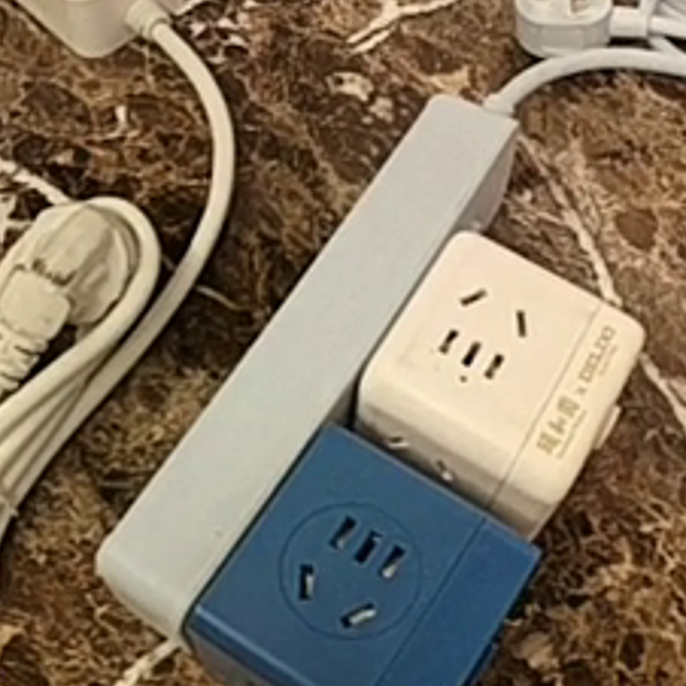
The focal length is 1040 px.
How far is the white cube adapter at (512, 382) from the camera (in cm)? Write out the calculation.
Physical size ≈ 5.8 cm
Edges: (402, 314), (603, 439)
Size in the image = √((603 − 402)² + (439 − 314)²) = 237 px
Depth = focal length × physical size / size in the image = 1040 × 5.8 / 237 = 25.5 cm
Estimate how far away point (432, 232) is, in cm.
26.9
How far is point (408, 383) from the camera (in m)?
0.246
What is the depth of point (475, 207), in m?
0.282
